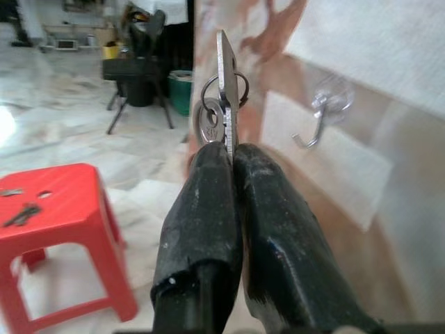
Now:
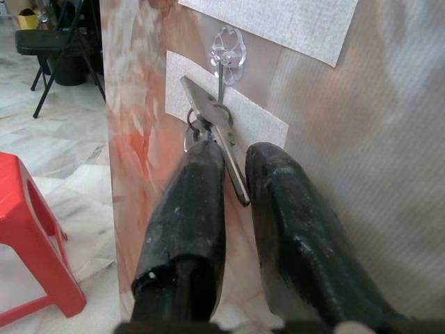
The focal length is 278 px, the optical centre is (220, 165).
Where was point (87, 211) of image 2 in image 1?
[145, 223]
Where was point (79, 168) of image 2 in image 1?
[142, 182]
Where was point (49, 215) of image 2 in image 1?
[114, 223]
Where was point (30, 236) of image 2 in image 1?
[100, 241]
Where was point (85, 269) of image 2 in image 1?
[139, 278]
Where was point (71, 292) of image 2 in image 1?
[127, 298]
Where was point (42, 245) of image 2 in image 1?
[109, 250]
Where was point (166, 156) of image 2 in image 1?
hidden
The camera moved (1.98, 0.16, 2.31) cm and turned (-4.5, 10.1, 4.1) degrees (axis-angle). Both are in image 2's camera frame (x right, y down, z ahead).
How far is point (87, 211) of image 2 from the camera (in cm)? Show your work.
Match in image 1: (145, 223)
Lens distortion: small
Without the rotation = (145, 223) rotated by (4.5, -10.1, -4.1) degrees = (95, 211)
Disparity in x = 95 - 87 = 8 px, too small to triangulate
Depth by eye: about 105.8 cm
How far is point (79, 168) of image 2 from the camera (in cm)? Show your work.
Match in image 1: (142, 182)
Lens distortion: small
Without the rotation = (142, 182) rotated by (4.5, -10.1, -4.1) degrees = (87, 168)
Disparity in x = 87 - 79 = 8 px, too small to triangulate
Depth by eye: about 121.0 cm
